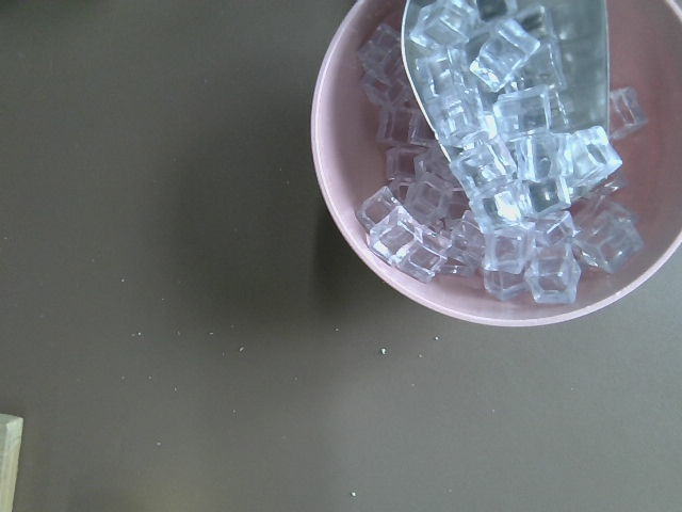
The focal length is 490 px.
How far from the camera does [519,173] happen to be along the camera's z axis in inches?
10.06

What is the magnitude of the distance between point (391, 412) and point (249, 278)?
13.5 cm

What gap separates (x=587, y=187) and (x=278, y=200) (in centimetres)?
19.6

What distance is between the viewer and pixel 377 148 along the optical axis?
0.325m

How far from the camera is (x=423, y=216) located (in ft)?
0.944

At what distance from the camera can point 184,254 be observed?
0.351 m

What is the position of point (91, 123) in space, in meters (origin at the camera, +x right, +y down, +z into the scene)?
(-0.182, -0.095, 0.357)

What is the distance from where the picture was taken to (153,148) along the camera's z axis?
0.354 meters

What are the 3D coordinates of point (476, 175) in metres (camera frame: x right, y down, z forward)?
(0.070, -0.041, 0.257)

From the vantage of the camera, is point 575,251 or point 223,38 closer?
point 575,251

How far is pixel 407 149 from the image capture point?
0.311 m

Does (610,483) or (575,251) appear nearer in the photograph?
(575,251)

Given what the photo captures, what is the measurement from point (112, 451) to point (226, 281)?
14.6cm

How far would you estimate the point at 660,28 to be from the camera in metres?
0.255

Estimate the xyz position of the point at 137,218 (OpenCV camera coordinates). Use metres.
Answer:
(-0.146, -0.026, 0.353)

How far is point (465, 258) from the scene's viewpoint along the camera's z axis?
290mm

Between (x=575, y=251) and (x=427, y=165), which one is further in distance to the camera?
(x=427, y=165)

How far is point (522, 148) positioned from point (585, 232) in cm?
6.0

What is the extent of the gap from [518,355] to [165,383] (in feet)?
0.809

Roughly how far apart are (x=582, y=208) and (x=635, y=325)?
112 millimetres

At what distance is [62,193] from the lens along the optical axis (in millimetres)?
356
